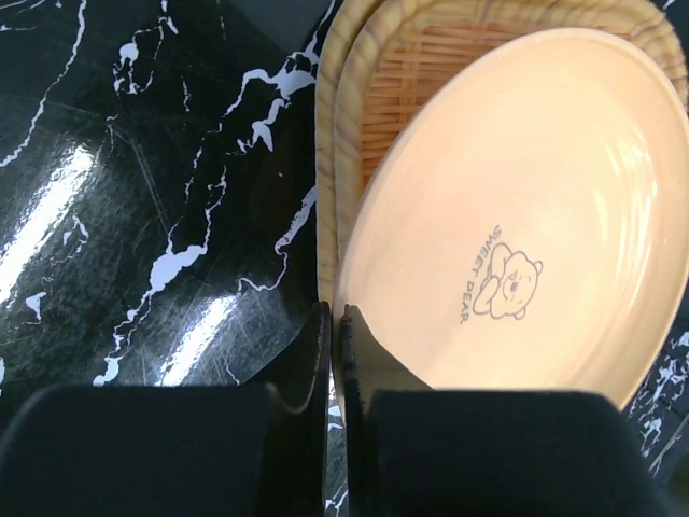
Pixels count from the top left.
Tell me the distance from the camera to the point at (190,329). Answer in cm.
19.2 cm

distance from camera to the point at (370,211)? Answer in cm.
14.2 cm

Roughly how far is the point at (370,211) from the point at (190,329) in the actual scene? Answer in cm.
10.6 cm

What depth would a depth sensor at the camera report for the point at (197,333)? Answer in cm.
19.4 cm

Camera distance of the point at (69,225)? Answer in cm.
16.4 cm

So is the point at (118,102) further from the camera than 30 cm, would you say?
no

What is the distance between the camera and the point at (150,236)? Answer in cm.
17.6 cm

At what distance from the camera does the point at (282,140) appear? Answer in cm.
18.7 cm

